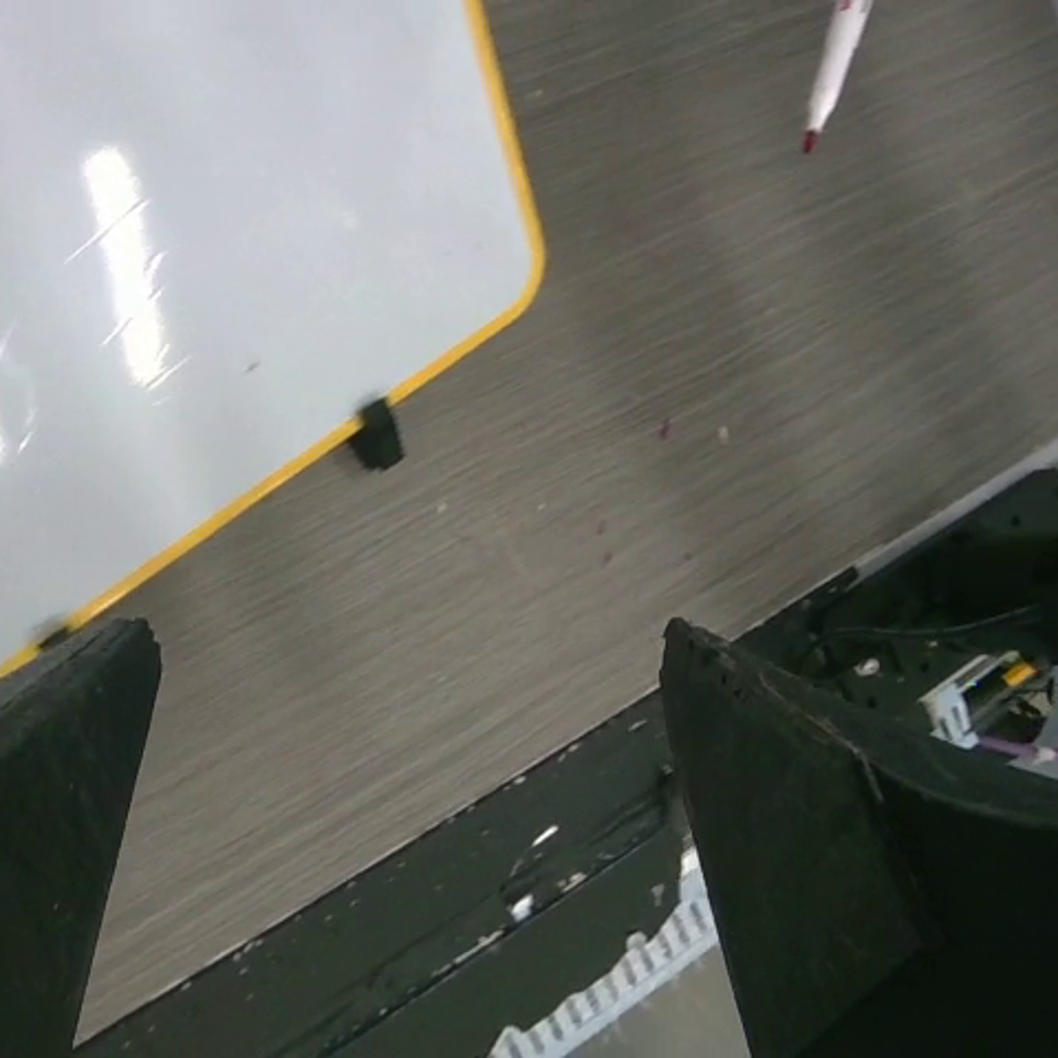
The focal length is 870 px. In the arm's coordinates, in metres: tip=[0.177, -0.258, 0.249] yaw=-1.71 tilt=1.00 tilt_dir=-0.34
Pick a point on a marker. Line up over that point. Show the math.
Marker: at (845, 42)
Going straight down, the gripper lands at: (248, 624)
Gap right in the image ≈ 0.183 m
Gap up in the image ≈ 0.202 m
Image right, in the arm's axes = (cos(yaw), sin(yaw)) = (cos(-1.71), sin(-1.71)) = (-0.139, -0.990)
Image up, in the arm's axes = (-sin(yaw), cos(yaw)) = (0.990, -0.139)
Move = gap right · image right + gap up · image up = 0.183 · (-0.139, -0.990) + 0.202 · (0.990, -0.139) = (0.175, -0.209) m
New position = tip + move = (0.177, -0.258) + (0.175, -0.209) = (0.352, -0.467) m
Length of the move = √(0.175² + (-0.209)²) = 0.273 m
Lined up before moving (within 0.02 m)? 0.273 ≥ 0.02, so no
